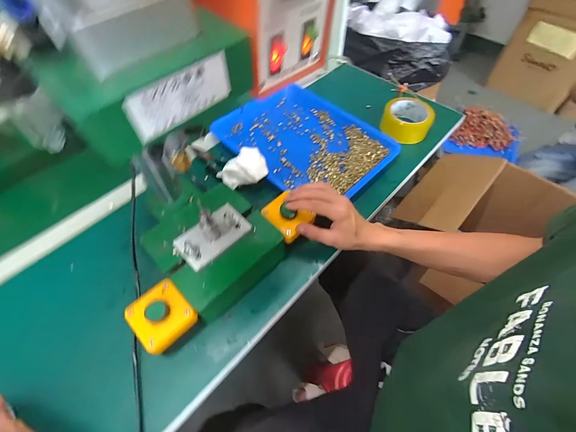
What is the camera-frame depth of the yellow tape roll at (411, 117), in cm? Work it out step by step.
Opposite edges: (381, 120), (434, 120)
Actual span parallel to the image plane ≈ 11.5 cm
Span in pixels = 434 - 381 = 53 px
Focal length ≈ 290 px
Distance from the camera = focal length · actual span / span in pixels = 290 · 11.5 / 53 = 62.9 cm
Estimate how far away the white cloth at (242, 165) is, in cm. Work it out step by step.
Opposite edges: (225, 185), (260, 151)
Actual span parallel to the image plane ≈ 9.2 cm
Span in pixels = √((260 - 225)² + (185 - 151)²) = 49 px
Distance from the camera = focal length · actual span / span in pixels = 290 · 9.2 / 49 = 54.4 cm
